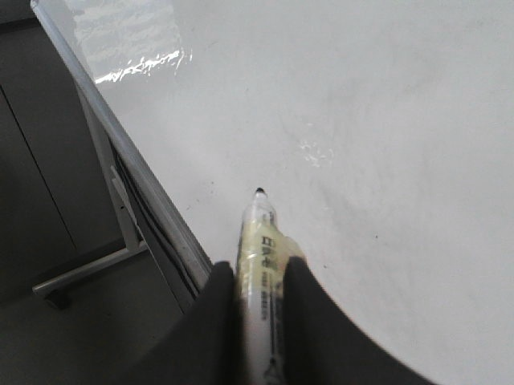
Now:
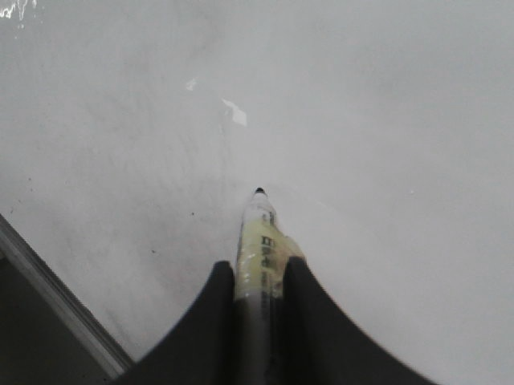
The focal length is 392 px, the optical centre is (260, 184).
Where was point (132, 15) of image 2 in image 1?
[346, 54]
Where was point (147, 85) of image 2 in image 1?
[348, 114]
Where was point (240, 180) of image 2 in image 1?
[438, 212]
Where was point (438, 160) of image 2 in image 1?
out of view
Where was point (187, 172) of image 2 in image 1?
[377, 196]
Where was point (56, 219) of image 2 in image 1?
[230, 221]
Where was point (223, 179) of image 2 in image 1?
[418, 208]
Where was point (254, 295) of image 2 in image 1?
moved
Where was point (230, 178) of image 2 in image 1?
[426, 209]
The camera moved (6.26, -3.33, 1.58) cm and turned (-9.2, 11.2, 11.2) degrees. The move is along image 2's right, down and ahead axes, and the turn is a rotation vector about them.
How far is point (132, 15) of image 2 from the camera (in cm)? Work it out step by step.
Same point in image 1: (346, 54)
Lens distortion: small
Corrected for the turn = (346, 54) rotated by (9.2, -11.2, -11.2) degrees = (237, -25)
Parallax in x = 237 - 132 = 105 px
Pixels from centre = 237 - 260 = -23 px
Depth = (focal length · move right - pixels from centre · move ahead) / parallax = (392 · 6.26 - (-23) · 1.58) / 105 = (2453.92 - (-36.34)) / 105 = 2490.26 / 105 = 23.7 cm
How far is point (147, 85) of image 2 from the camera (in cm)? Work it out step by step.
Same point in image 1: (348, 114)
Lens distortion: small
Corrected for the turn = (348, 114) rotated by (9.2, -11.2, -11.2) degrees = (251, 40)
Parallax in x = 251 - 147 = 104 px
Pixels from centre = 251 - 260 = -9 px
Depth = (focal length · move right - pixels from centre · move ahead) / parallax = (392 · 6.26 - (-9) · 1.58) / 104 = (2453.92 - (-14.22)) / 104 = 2468.14 / 104 = 23.7 cm
